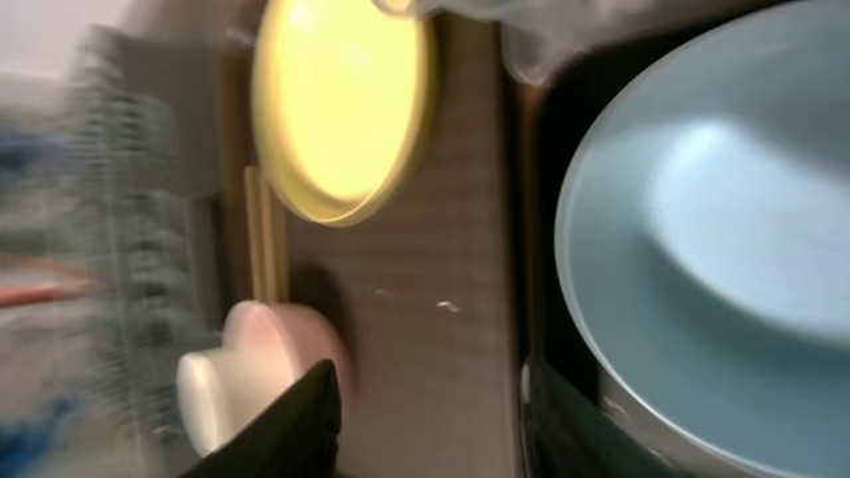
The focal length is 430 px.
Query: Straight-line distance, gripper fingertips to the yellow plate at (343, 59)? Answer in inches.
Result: ~10.1 in
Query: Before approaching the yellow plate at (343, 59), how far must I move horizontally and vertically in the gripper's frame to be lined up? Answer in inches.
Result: 2.1 in left; 2.4 in up
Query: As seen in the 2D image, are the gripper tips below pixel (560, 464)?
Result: no
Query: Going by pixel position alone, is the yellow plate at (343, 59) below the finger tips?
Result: no
